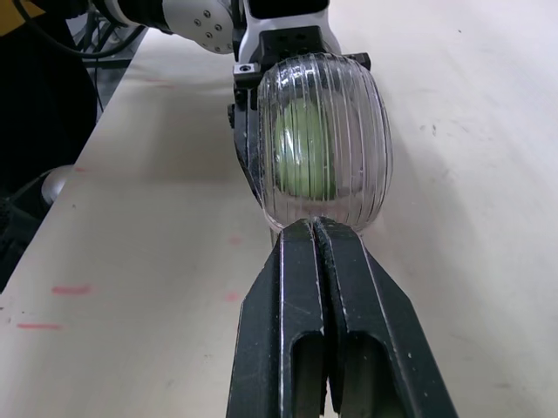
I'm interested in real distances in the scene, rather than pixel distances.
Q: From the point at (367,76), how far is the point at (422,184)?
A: Roughly 119 mm in a straight line.
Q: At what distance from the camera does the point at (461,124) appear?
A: Roughly 271 mm from the viewpoint.
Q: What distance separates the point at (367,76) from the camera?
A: 133 mm from the camera.
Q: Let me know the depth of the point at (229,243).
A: That's 196 mm.
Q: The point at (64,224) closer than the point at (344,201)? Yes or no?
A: No.
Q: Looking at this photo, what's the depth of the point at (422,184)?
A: Around 228 mm.
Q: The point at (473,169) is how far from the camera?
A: It's about 239 mm away.
